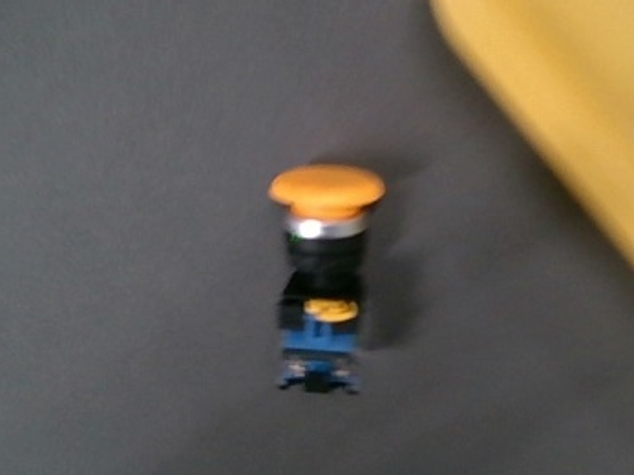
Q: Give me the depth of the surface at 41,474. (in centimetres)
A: The camera is 32.4 cm from the surface at 41,474.
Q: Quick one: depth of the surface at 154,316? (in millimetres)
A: Depth: 294 mm.
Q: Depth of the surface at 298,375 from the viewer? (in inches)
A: About 10.3 in from the camera.
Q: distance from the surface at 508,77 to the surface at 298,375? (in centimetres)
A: Roughly 12.8 cm.
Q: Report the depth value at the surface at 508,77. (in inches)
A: The camera is 8.6 in from the surface at 508,77.
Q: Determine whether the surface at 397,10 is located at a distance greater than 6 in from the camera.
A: Yes
